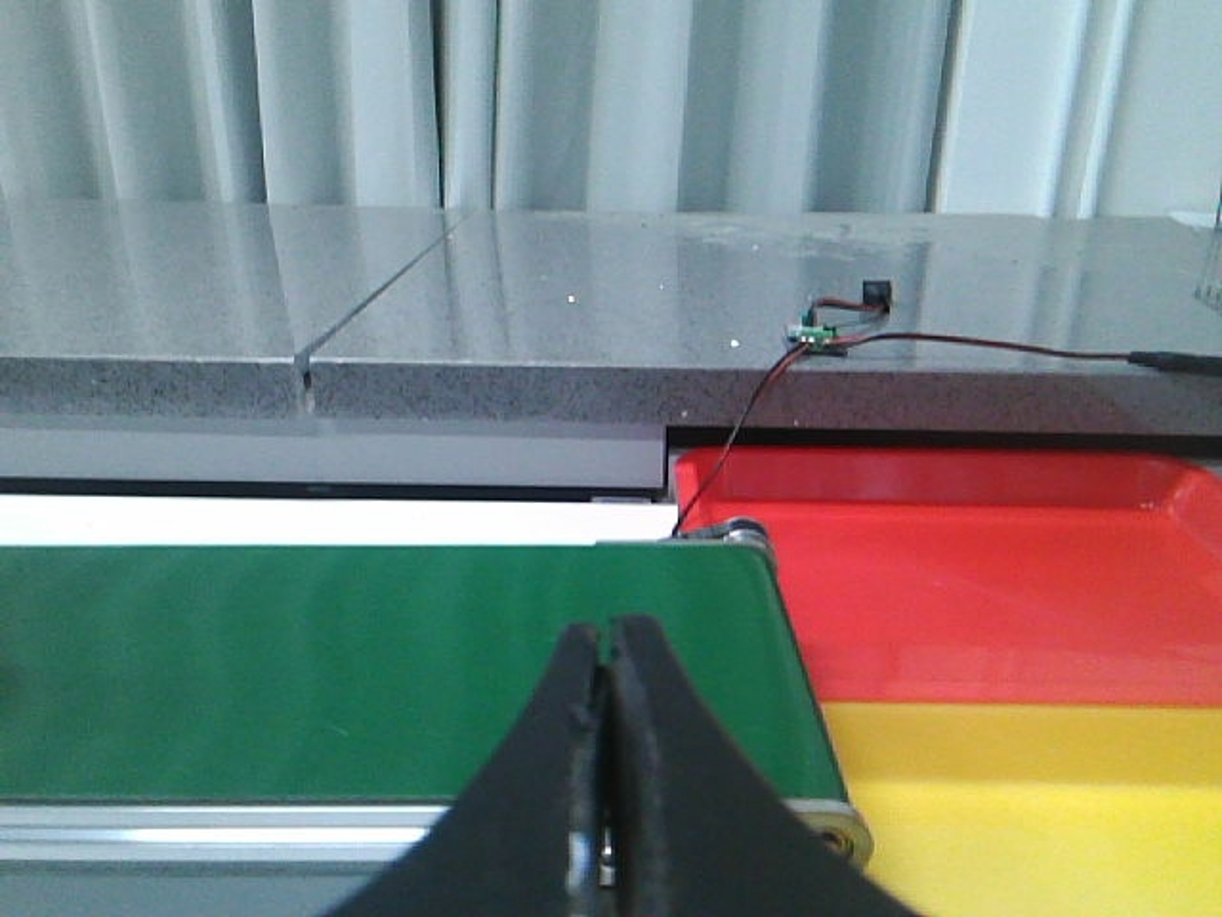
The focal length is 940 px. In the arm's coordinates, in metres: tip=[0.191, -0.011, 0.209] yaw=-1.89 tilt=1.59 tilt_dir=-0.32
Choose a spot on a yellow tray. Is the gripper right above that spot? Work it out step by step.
Yellow tray: pixel (1016, 810)
Going straight down, the gripper lands: below the image
Offset right in the image ≈ 0.144 m
Offset up in the image ≈ 0.193 m
Image right, in the arm's axes = (cos(yaw), sin(yaw)) = (cos(-1.89), sin(-1.89)) = (-0.314, -0.949)
Image up, in the arm's axes = (-sin(yaw), cos(yaw)) = (0.949, -0.314)
Move = offset right × image right + offset up × image up = 0.144 × (-0.314, -0.949) + 0.193 × (0.949, -0.314) = (0.138, -0.197) m
Target = tip + move = (0.191, -0.011) + (0.138, -0.197) = (0.329, -0.208) m
Length of the move = √(0.138² + (-0.197)²) = 0.241 m
Lined up (within 0.02 m)? 0.241 ≥ 0.02, so no
